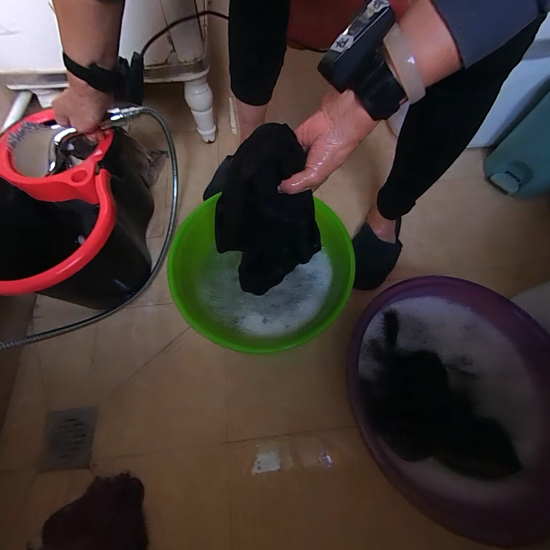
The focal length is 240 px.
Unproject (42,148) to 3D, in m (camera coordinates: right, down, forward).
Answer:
(-0.442, -0.241, 0.457)

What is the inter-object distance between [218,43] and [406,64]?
0.773 m

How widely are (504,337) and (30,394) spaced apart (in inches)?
37.09

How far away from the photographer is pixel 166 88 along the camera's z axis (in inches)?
29.17

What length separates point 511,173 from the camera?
26.77 inches

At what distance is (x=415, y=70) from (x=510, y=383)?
535 mm

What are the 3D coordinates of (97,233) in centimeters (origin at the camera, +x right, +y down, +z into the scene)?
(-29.8, -7.0, 40.7)

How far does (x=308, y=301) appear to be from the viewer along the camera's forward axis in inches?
20.68

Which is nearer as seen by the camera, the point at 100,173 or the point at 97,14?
the point at 97,14

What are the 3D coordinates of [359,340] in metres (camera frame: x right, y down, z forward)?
(0.147, 0.114, 0.429)

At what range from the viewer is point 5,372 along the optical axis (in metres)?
0.505

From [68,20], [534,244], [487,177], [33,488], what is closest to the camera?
[68,20]

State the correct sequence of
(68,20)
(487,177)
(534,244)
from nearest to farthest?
1. (68,20)
2. (534,244)
3. (487,177)

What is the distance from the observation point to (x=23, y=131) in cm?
48.3

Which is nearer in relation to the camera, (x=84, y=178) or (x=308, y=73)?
(x=84, y=178)

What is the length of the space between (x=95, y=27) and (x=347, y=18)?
3.561ft

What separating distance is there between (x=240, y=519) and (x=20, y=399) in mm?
499

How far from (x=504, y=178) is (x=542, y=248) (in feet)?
0.759

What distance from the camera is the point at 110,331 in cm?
55.8

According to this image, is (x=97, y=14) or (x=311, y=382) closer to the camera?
(x=97, y=14)

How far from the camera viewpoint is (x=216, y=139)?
78.7 centimetres

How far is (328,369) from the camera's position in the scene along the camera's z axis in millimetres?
531

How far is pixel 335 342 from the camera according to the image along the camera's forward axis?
55.0cm
